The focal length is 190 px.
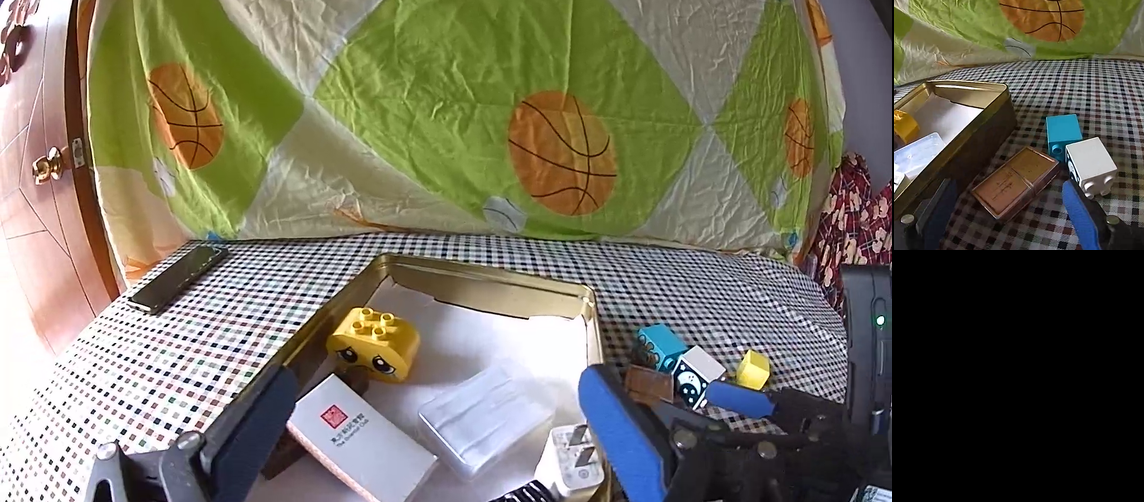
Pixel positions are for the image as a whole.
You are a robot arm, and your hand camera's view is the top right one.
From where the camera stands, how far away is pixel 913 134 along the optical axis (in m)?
0.244

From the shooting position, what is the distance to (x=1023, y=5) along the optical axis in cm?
29.6

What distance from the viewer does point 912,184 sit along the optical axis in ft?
0.396

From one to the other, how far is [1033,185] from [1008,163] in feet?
0.118

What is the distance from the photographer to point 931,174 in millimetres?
135

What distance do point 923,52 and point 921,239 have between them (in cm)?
48.6

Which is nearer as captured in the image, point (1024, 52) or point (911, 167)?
point (911, 167)

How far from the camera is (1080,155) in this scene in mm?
142

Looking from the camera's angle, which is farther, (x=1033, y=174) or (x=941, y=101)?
(x=941, y=101)

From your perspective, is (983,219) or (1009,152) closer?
(983,219)

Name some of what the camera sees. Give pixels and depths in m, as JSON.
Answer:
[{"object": "white cube", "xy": [1091, 164], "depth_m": 0.133}, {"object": "brown flat tin", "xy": [1016, 182], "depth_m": 0.150}, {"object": "gold tin box", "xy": [977, 118], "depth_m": 0.174}, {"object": "checkered cloth", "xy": [1143, 106], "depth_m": 0.218}, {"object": "blue cube", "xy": [1063, 133], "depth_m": 0.166}]

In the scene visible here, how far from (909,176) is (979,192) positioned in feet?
0.282

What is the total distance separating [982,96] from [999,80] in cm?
11.2

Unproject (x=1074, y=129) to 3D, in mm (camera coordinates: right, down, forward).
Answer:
(51, 4, 166)

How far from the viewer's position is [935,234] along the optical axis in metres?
0.070

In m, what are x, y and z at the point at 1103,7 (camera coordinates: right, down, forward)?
(0.155, -0.214, 0.263)

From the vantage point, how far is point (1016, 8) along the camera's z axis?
303 millimetres

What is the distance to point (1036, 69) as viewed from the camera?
35.7 cm
